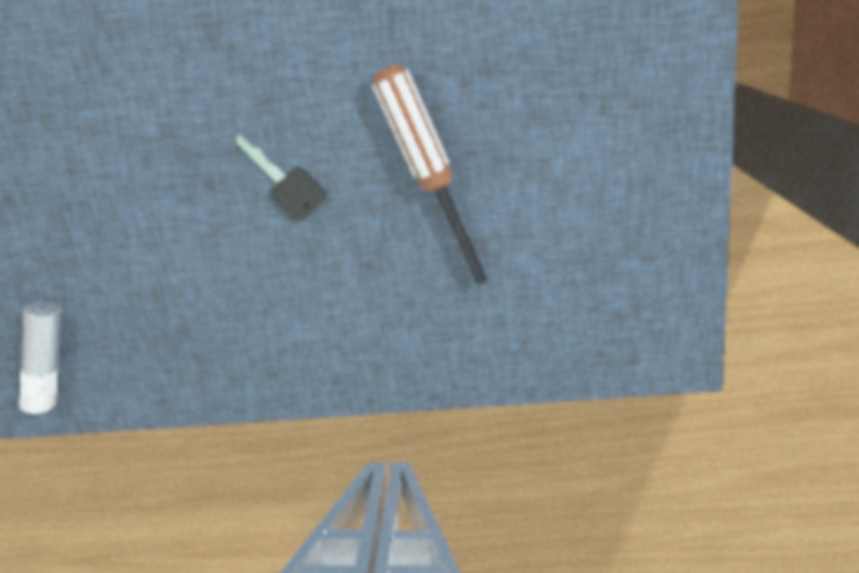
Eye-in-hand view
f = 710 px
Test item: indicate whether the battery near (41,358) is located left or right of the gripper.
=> Left, no doubt.
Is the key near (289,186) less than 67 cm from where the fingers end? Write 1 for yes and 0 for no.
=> 1
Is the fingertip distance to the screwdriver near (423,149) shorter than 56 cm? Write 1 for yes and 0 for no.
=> 1
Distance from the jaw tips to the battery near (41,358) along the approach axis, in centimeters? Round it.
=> Looks like 28 cm.
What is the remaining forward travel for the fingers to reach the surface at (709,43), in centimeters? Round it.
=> 28 cm or so.
